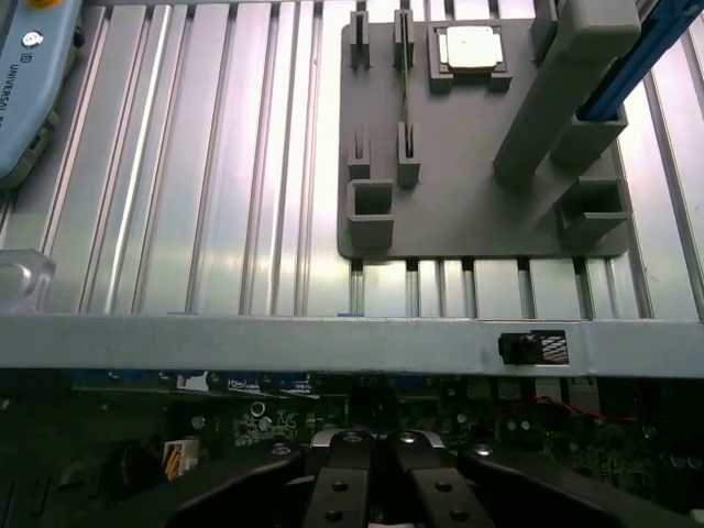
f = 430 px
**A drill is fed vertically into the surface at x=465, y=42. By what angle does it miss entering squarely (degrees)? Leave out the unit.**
1

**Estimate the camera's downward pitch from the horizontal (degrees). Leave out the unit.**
71

